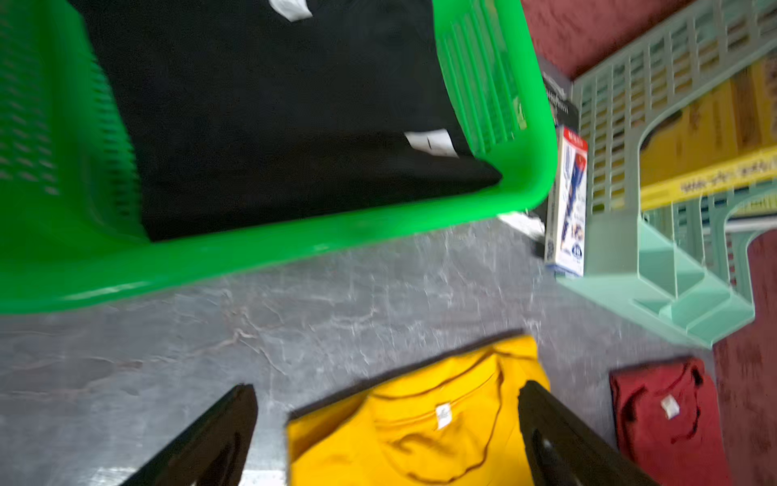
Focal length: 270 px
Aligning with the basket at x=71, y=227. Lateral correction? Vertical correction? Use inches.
6.7 in to the left and 1.1 in up, roughly.
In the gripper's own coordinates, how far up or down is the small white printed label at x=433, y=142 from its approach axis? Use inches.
The up/down move of the end effector in its own frame that lines it up with the small white printed label at x=433, y=142 is 1.9 in up.
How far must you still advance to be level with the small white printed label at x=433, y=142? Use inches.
About 8.4 in along the axis.
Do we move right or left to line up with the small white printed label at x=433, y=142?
I'm going with right.
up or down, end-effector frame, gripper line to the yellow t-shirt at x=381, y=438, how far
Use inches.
I'd say 6.0 in down.
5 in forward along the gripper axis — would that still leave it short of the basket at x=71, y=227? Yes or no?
No.
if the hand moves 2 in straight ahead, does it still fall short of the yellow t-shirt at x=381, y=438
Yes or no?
Yes.
